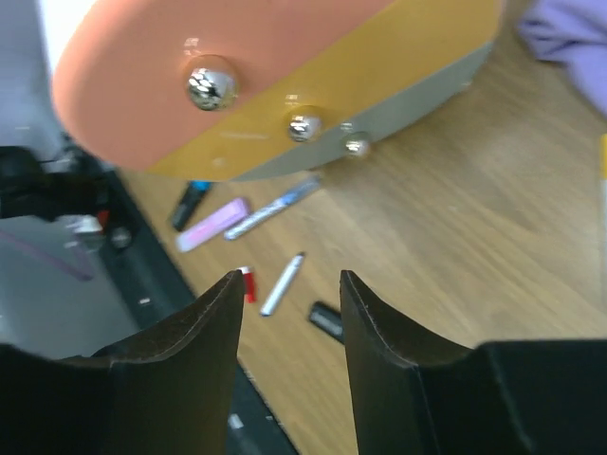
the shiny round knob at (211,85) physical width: 20 millimetres.
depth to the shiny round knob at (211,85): 149 millimetres.
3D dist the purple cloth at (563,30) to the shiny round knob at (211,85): 235 millimetres.
